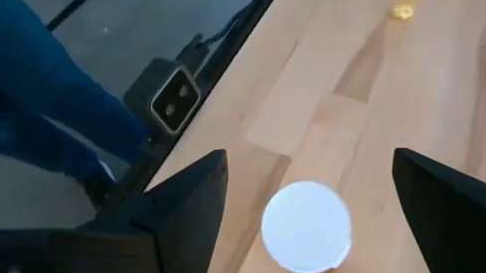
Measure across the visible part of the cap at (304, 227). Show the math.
Physical size ≈ 4.4 cm
Opposite edges: (261, 227), (351, 227)
Size in the image = 351 - 261 = 90 px
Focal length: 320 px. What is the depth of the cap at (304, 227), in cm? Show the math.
Distance from the camera = focal length × physical size / size in the image = 320 × 4.4 / 90 = 15.6 cm
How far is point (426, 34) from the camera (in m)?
0.308
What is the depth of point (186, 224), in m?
0.072
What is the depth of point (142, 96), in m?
0.223
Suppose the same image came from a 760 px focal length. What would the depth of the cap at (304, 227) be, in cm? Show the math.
Distance from the camera = focal length × physical size / size in the image = 760 × 4.4 / 90 = 37.2 cm
